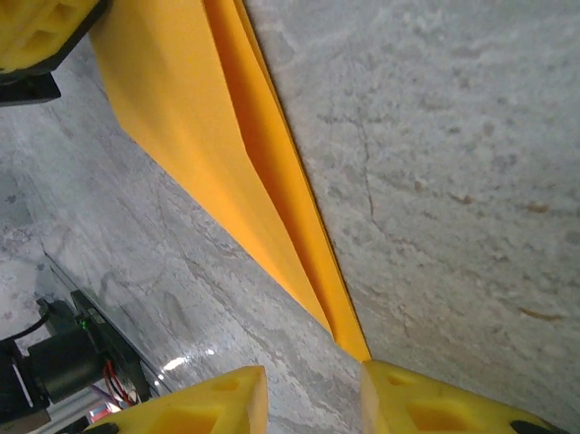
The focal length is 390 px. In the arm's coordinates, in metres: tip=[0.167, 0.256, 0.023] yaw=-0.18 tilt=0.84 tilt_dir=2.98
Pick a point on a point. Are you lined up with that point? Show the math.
Point: at (354, 344)
Where the gripper would land if lowered straight down: (345, 360)
Gap right in the picture ≈ 0.003 m
Gap up in the picture ≈ 0.009 m
Picture right, in the arm's axes = (cos(yaw), sin(yaw)) = (cos(-0.18), sin(-0.18)) = (0.984, -0.179)
Picture up, in the arm's axes = (-sin(yaw), cos(yaw)) = (0.179, 0.984)
Move = gap right · picture right + gap up · picture up = 0.003 · (0.984, -0.179) + 0.009 · (0.179, 0.984) = (0.005, 0.008) m
New position = tip + move = (0.167, 0.256) + (0.005, 0.008) = (0.172, 0.264) m
Length of the move = √(0.005² + 0.008²) = 0.009 m
Lined up (within 0.02 m)? 0.009 < 0.02, so yes
